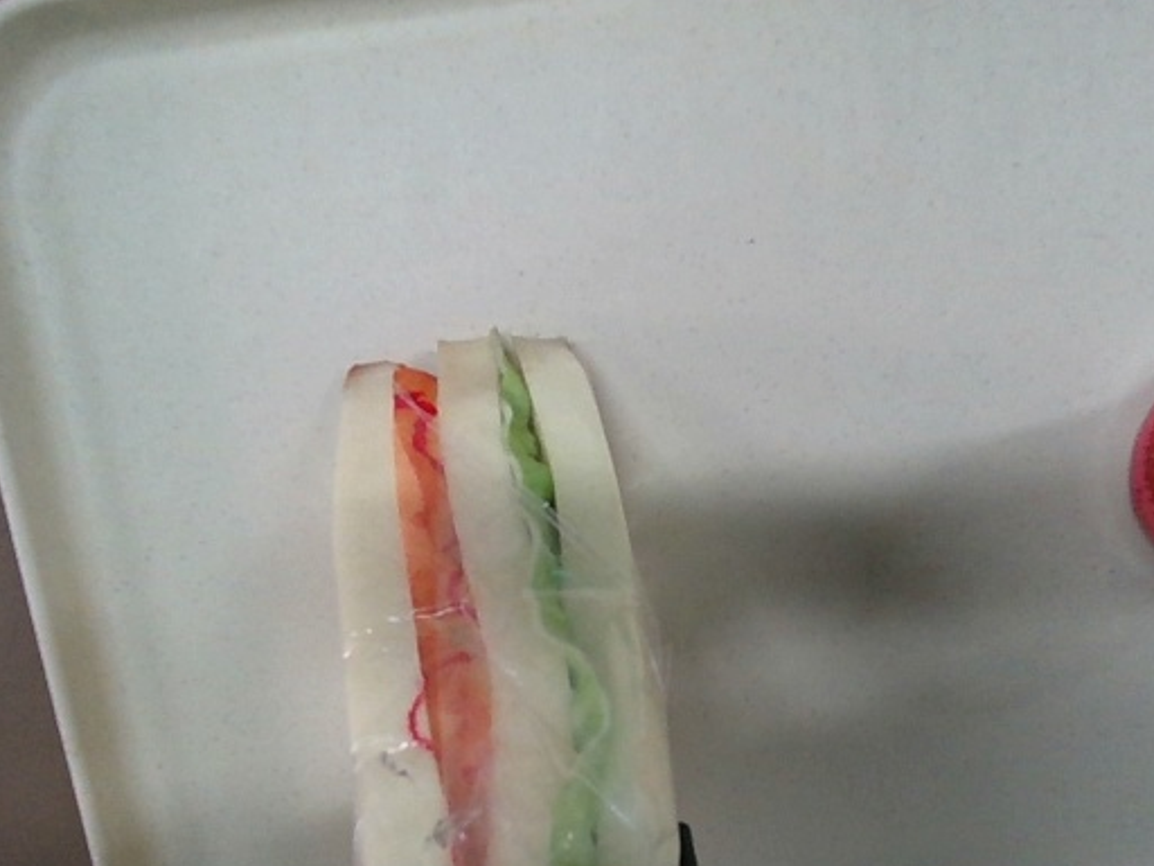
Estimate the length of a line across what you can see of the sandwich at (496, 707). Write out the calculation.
Real size ~ 4.4 cm
Endpoints: (351, 717), (661, 697)
Apparent size = sqrt((661 - 351)**2 + (717 - 697)**2) = 311 px
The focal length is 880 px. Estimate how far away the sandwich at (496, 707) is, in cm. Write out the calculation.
Depth = focal length * real size / apparent size = 880 * 4.4 / 311 = 12.5 cm
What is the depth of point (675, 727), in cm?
19.2
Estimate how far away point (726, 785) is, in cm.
19.5
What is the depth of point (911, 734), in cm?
19.2
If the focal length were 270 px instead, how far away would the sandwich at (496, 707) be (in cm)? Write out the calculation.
Depth = focal length * real size / apparent size = 270 * 4.4 / 311 = 3.8 cm
